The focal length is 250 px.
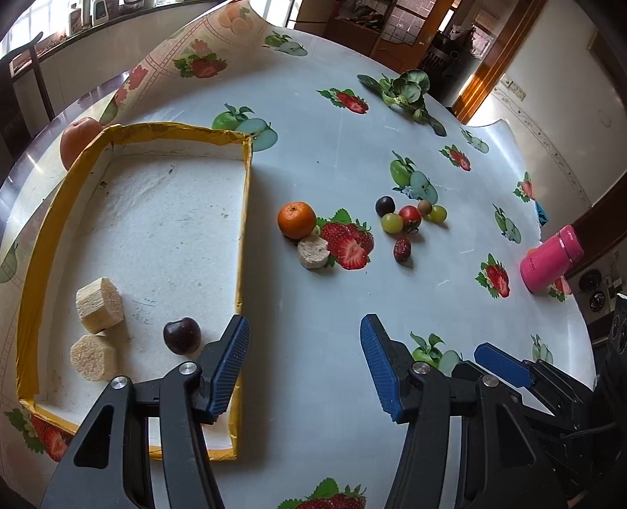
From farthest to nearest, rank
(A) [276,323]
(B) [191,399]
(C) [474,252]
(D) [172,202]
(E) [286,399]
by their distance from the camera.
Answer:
(C) [474,252]
(D) [172,202]
(A) [276,323]
(E) [286,399]
(B) [191,399]

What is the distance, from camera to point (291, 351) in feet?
0.612

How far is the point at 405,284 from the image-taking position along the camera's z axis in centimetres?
25.0

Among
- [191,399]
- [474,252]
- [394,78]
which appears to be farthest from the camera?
[394,78]

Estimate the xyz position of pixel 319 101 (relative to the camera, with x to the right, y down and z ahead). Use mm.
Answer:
(11, -237, 332)

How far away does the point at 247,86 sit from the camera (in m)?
0.307

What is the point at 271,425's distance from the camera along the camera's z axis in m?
0.151

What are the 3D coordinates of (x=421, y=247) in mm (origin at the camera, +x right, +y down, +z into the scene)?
(133, -8, 284)

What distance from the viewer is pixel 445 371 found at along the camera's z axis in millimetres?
205

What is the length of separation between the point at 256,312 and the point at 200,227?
0.308ft

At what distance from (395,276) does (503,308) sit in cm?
19.4

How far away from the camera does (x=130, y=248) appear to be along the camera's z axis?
7.08 inches

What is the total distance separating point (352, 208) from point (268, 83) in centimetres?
24.6

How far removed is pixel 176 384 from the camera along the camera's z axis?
0.065 metres

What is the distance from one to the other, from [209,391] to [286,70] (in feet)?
1.471

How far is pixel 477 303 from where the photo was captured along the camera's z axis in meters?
0.263

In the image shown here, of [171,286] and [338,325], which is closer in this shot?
[171,286]

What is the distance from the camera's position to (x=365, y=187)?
0.304 metres

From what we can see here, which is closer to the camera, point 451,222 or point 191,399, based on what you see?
point 191,399

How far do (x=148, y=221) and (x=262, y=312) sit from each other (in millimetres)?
141

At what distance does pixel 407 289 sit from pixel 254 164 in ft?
0.723

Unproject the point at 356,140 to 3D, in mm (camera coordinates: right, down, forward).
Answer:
(63, -165, 328)

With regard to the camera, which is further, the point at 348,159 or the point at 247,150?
the point at 348,159
